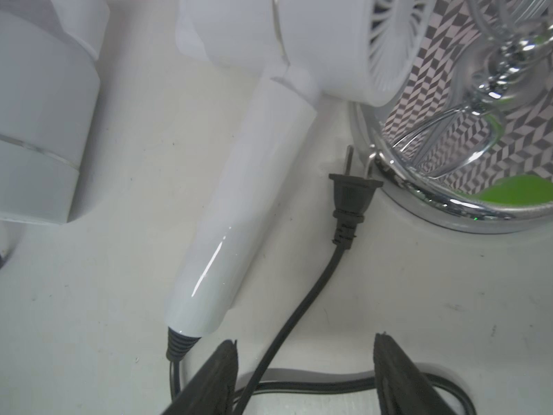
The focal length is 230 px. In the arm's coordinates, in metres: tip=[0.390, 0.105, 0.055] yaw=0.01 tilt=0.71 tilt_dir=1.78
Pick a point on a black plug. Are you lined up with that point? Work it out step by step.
Black plug: at (354, 189)
Where the gripper would land if it went straight down: (306, 326)
Gap right in the picture ≈ 0.029 m
Gap up in the picture ≈ 0.069 m
Picture right, in the arm's axes = (cos(yaw), sin(yaw)) = (cos(0.01), sin(0.01)) = (1.000, 0.010)
Picture up, in the arm's axes = (-sin(yaw), cos(yaw)) = (-0.010, 1.000)
Move = gap right * picture right + gap up * picture up = 0.029 * (1.000, 0.010) + 0.069 * (-0.010, 1.000) = (0.028, 0.069) m
Goal = tip + move = (0.390, 0.105) + (0.028, 0.069) = (0.418, 0.174) m
Distance to move = sqrt(0.028^2 + 0.069^2) = 0.074 m
Lined up (within 0.02 m)? 0.074 >= 0.02, so no
